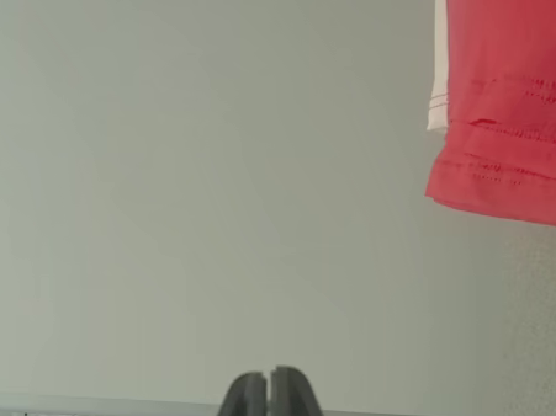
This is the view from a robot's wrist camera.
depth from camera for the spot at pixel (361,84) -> I'd say 72.6 cm.
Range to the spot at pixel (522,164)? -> Approximately 24.2 cm.
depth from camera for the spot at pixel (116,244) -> It's 74.3 cm away.
